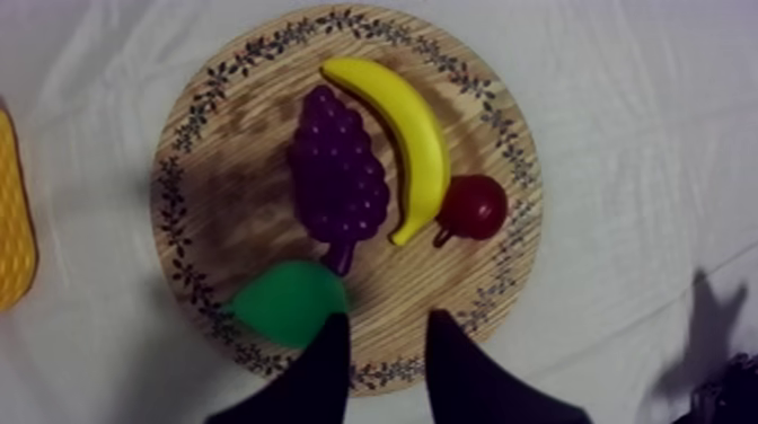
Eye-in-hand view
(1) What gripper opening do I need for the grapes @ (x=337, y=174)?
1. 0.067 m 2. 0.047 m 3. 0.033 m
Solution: 1
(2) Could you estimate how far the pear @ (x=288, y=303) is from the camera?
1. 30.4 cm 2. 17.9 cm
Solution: 1
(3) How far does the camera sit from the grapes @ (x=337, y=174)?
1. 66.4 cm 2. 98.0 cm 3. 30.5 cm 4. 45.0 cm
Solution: 3
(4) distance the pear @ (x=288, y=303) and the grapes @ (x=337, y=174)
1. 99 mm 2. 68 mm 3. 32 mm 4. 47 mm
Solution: 1
